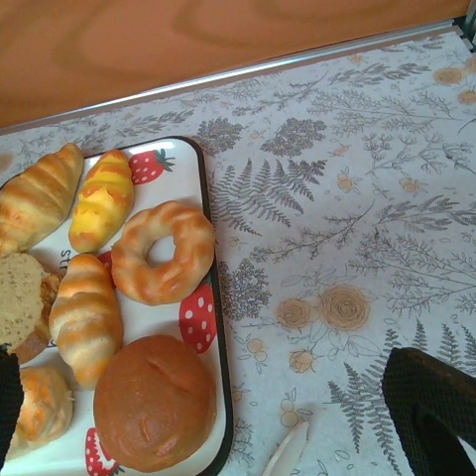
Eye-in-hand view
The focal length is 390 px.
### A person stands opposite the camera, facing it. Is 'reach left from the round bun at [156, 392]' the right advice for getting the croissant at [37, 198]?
No.

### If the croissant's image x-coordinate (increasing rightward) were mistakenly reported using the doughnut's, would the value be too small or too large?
Too large.

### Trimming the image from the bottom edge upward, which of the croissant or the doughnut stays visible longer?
The croissant.

